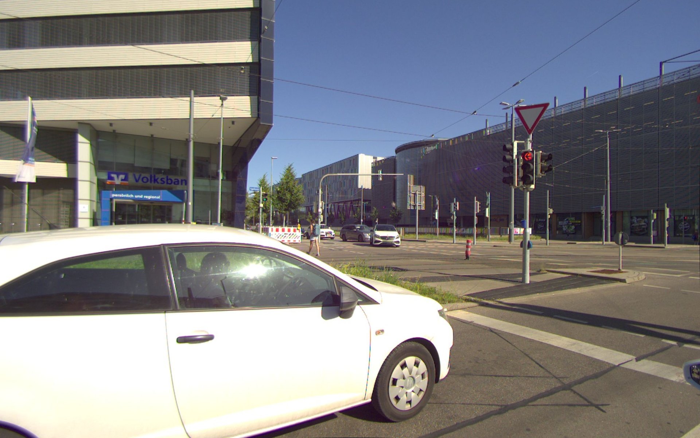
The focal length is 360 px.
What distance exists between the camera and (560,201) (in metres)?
64.9

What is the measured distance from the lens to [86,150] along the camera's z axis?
1056 inches

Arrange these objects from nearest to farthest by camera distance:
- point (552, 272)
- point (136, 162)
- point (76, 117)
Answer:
point (552, 272)
point (76, 117)
point (136, 162)

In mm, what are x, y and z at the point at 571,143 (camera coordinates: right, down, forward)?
(47107, -16094, 77347)

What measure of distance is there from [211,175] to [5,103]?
14798mm

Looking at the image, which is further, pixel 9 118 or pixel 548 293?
pixel 9 118

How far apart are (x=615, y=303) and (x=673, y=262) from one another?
1016 centimetres

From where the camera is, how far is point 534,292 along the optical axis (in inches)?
299

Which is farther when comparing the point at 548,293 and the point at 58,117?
the point at 58,117

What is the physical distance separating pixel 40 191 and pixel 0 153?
360 centimetres

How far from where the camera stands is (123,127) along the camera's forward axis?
1125 inches

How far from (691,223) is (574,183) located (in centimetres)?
1708

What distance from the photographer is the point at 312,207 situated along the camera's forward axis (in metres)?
28.0

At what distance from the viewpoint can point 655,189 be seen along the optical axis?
2071 inches

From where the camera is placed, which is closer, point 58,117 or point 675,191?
point 58,117

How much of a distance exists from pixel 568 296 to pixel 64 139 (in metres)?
35.1

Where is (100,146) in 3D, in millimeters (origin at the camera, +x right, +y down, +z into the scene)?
(-20535, -5843, 29168)

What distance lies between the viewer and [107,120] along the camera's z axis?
26.8 metres

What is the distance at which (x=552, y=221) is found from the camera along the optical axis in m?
67.0

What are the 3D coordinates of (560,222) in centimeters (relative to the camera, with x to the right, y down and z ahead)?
(3796, 21, 6563)

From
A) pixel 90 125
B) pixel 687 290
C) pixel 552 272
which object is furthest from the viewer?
pixel 90 125

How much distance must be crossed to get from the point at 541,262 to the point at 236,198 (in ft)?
83.3

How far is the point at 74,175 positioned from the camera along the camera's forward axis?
2878cm
